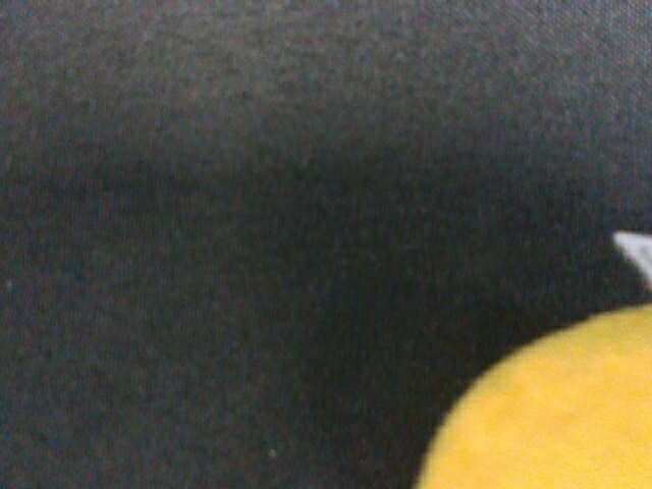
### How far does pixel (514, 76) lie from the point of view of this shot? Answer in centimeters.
Around 8.3 cm.

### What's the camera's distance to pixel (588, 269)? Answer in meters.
The camera is 0.082 m from pixel (588, 269).

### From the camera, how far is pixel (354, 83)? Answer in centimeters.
It's about 8.3 cm away.

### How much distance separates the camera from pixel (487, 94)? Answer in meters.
It's 0.083 m away.

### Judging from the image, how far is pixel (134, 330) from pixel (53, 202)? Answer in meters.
About 0.020 m.

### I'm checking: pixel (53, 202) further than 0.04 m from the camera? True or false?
True.

